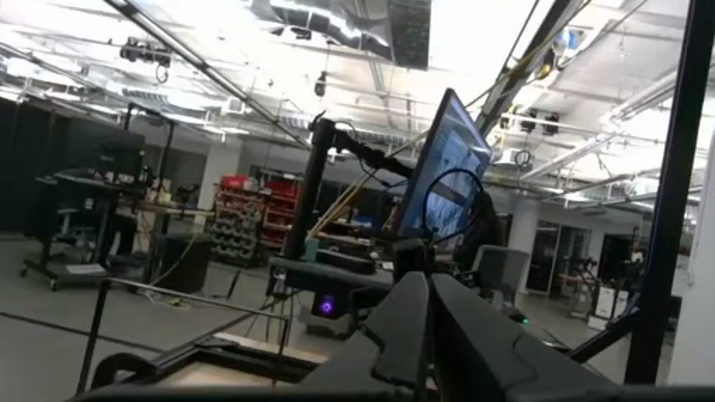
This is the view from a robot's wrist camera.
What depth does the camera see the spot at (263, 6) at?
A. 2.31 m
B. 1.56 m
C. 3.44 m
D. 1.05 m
C.
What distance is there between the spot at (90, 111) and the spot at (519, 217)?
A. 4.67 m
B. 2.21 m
A.
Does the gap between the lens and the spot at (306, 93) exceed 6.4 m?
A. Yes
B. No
B.
